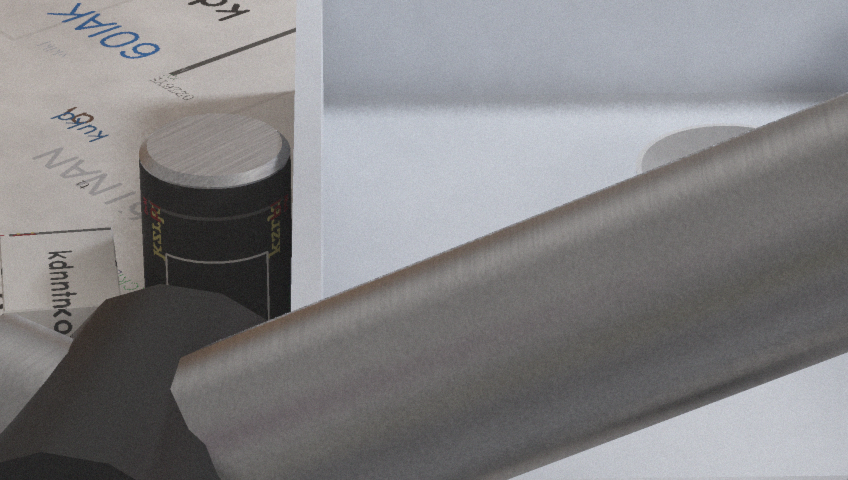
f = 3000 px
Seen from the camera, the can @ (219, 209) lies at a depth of one hundred forty-four centimetres.
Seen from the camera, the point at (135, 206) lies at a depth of one hundred sixty-four centimetres.
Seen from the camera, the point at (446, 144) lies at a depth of one hundred sixty-nine centimetres.
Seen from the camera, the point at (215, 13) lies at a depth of one hundred eighty-five centimetres.
